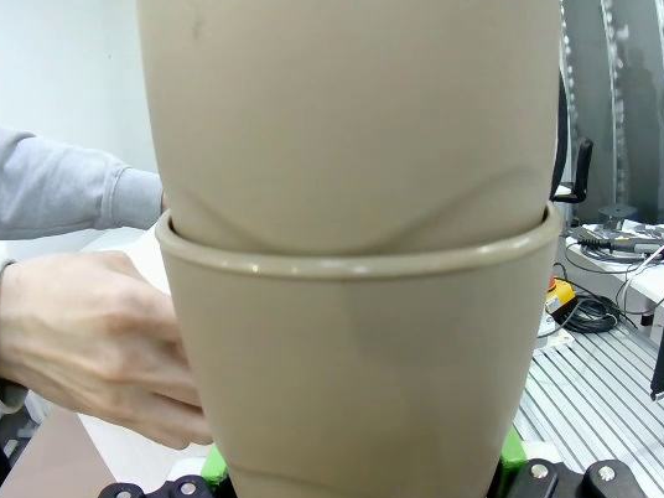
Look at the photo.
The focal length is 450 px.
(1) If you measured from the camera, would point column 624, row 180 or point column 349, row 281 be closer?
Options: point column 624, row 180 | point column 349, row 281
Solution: point column 349, row 281
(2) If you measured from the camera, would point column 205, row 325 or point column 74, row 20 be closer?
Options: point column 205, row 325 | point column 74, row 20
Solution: point column 205, row 325
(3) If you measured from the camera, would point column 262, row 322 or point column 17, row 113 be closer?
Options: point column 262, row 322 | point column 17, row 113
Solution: point column 262, row 322
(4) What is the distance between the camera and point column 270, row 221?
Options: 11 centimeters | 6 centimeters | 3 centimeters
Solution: 6 centimeters
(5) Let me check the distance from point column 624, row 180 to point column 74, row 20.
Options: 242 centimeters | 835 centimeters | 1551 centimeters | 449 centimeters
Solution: 449 centimeters
